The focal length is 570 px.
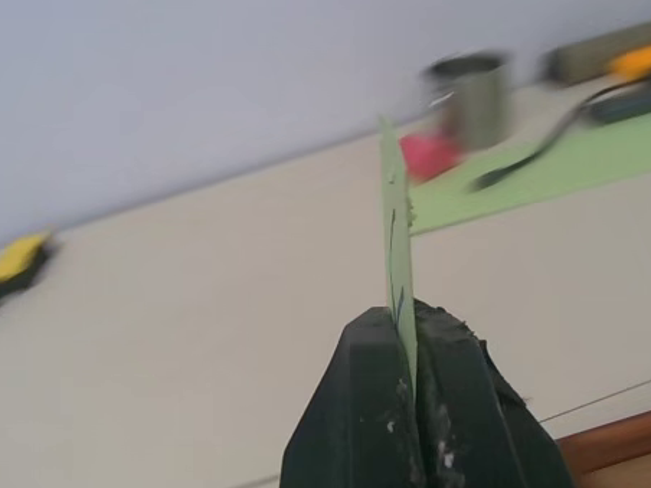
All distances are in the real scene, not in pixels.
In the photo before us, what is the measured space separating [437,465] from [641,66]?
629 millimetres

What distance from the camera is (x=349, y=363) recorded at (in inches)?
2.88

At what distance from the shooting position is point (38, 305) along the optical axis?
1.621ft

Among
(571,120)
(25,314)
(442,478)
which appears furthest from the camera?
(571,120)

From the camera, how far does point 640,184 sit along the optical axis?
0.432 meters

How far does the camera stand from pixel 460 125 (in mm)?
546

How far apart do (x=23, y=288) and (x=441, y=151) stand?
40.1 centimetres

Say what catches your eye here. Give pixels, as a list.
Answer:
- metal cup (467, 98)

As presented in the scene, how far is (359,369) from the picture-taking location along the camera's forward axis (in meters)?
0.072

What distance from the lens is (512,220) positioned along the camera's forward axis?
432 mm

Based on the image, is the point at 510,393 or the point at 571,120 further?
the point at 571,120

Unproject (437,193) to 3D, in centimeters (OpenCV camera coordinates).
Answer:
(9.8, -4.3, 49.4)

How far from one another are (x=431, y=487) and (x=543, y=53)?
0.674 m

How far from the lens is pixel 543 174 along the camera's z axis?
1.573 ft

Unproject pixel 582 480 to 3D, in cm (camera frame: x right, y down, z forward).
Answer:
(10.8, 9.9, 22.6)

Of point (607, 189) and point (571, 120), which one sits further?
point (571, 120)

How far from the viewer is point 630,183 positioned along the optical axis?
0.438 metres
